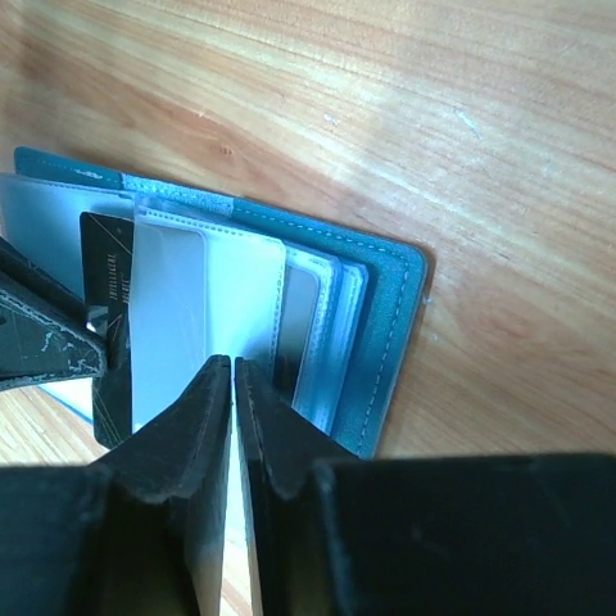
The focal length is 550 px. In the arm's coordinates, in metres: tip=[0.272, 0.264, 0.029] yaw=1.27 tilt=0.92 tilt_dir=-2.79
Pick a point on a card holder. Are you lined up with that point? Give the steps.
Card holder: at (395, 266)
Spot straight below the gripper: (262, 355)
Error right in the picture ~ 0.042 m
Error up in the picture ~ 0.030 m
Picture right, in the arm's axes = (cos(yaw), sin(yaw)) = (cos(1.27), sin(1.27)) = (0.296, 0.955)
Picture up, in the arm's axes = (-sin(yaw), cos(yaw)) = (-0.955, 0.296)
Move = error right * picture right + error up * picture up = 0.042 * (0.296, 0.955) + 0.030 * (-0.955, 0.296) = (-0.016, 0.049) m
New position = tip + move = (0.272, 0.264) + (-0.016, 0.049) = (0.256, 0.313) m
Length of the move = sqrt((-0.016)**2 + 0.049**2) = 0.052 m
Lined up (within 0.02 m)? 0.052 >= 0.02, so no
